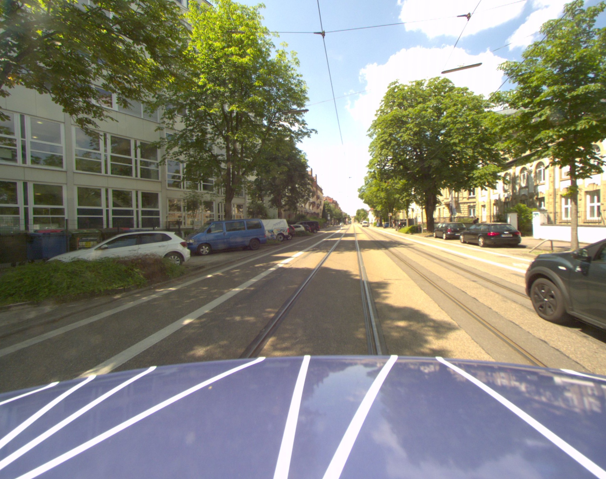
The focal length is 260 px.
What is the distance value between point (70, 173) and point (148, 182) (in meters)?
4.35

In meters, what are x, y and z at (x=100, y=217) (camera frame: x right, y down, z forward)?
(-13.34, -1.46, 17.18)

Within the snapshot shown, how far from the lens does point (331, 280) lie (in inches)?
293

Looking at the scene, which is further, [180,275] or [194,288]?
[180,275]

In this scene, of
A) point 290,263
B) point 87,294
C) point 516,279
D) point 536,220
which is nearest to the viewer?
point 87,294

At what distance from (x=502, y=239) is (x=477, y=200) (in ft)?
92.5

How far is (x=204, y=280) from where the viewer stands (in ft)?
27.2

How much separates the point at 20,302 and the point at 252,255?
914cm

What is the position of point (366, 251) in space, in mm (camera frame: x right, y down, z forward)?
(3546, 666, 14168)

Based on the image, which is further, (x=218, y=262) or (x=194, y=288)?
(x=218, y=262)

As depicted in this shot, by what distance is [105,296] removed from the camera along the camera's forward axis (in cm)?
596

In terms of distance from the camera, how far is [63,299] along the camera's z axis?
5663 mm

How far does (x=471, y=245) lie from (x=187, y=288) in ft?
57.9

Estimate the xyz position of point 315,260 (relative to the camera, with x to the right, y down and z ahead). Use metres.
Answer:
(0.57, 0.91, 11.56)

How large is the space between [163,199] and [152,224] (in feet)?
6.97

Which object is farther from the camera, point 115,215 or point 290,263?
point 115,215

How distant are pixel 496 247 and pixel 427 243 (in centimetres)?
461

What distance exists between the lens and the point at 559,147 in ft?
33.1

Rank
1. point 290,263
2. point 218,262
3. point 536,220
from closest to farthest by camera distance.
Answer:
point 290,263 < point 218,262 < point 536,220

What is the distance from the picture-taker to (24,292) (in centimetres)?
552

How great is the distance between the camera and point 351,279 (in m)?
7.54

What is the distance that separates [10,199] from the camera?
1737cm

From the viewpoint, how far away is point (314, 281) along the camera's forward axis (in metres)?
7.38
